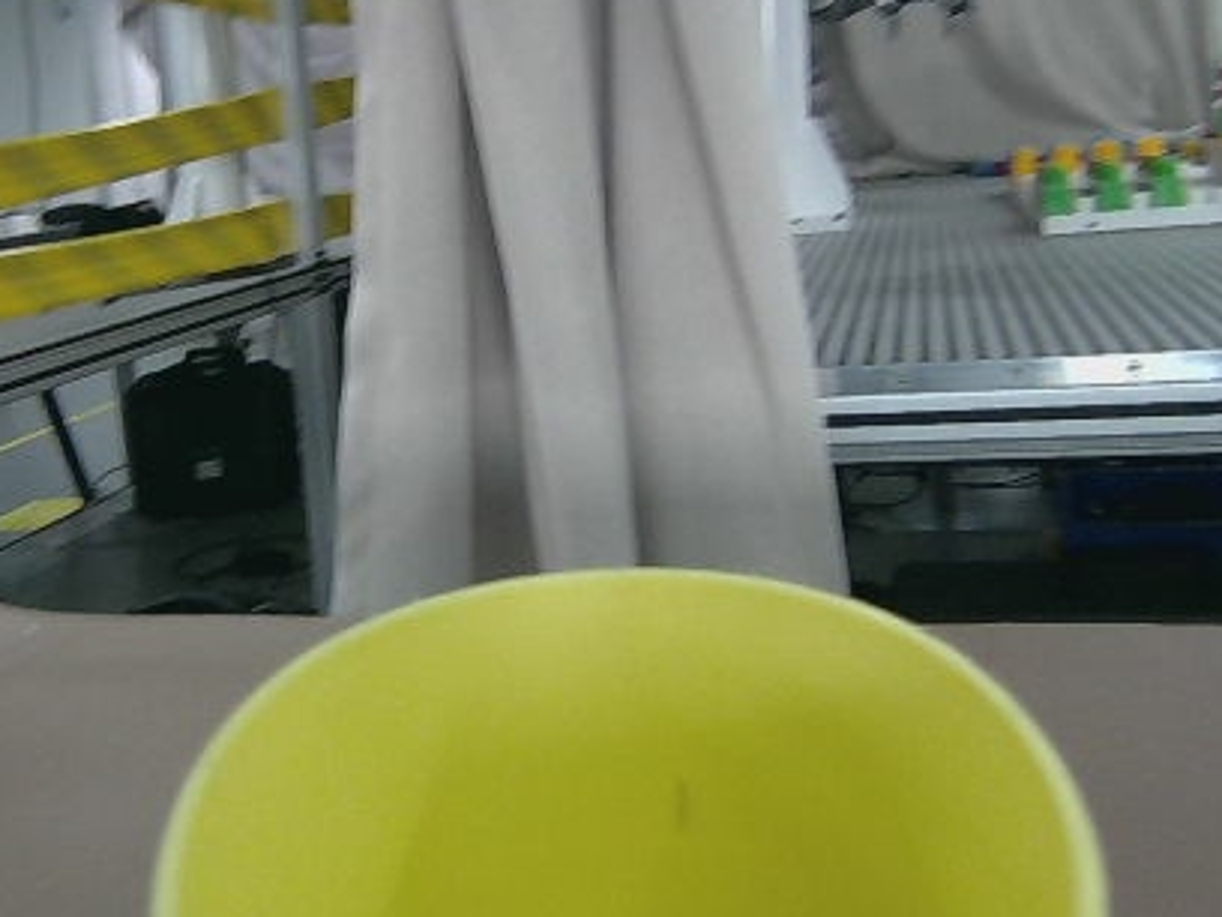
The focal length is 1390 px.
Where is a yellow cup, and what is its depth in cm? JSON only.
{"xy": [645, 798], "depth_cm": 15.6}
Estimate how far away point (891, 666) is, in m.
0.137
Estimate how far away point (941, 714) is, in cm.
13.2
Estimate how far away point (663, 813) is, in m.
0.157
